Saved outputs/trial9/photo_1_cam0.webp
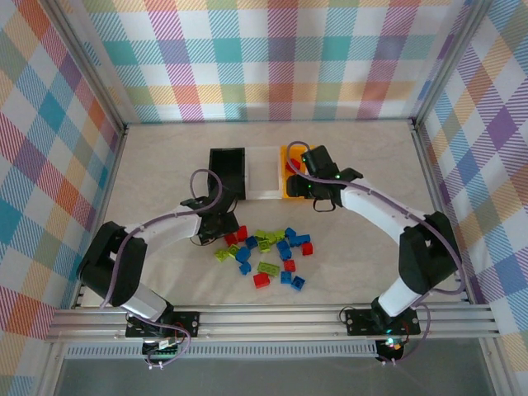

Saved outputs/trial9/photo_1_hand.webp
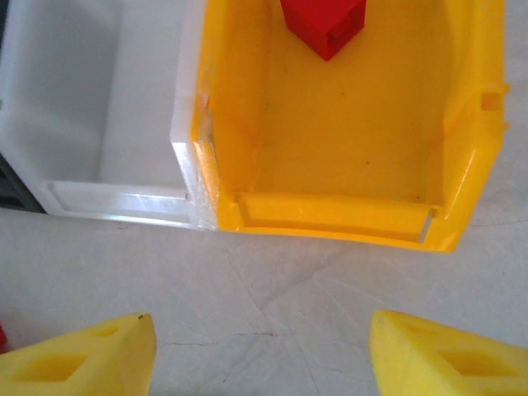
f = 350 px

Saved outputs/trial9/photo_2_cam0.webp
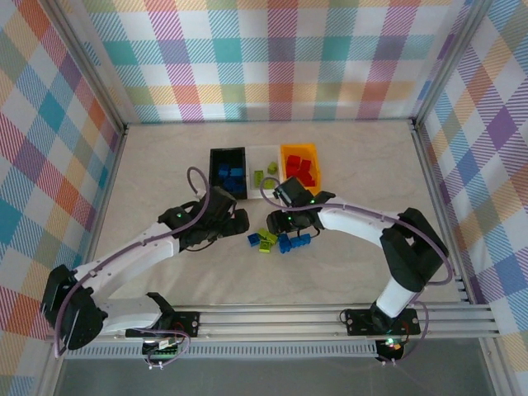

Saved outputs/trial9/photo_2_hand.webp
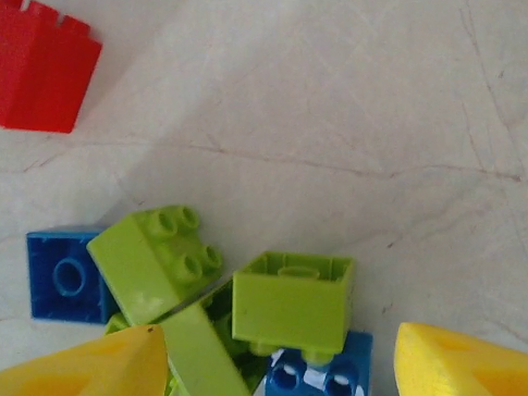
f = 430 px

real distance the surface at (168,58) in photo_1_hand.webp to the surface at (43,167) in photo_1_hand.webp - 115 mm
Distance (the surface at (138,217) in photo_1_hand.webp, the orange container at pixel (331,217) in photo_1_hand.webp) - 115 mm
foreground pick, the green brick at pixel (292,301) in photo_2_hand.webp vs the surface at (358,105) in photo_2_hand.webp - The green brick at pixel (292,301) in photo_2_hand.webp
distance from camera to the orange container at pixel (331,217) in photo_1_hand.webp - 178 mm
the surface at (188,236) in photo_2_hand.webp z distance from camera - 151 mm
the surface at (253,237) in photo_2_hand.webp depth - 153 mm
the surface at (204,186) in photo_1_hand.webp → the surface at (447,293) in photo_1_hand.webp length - 145 mm
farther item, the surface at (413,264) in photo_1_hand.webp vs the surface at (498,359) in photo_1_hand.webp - The surface at (413,264) in photo_1_hand.webp
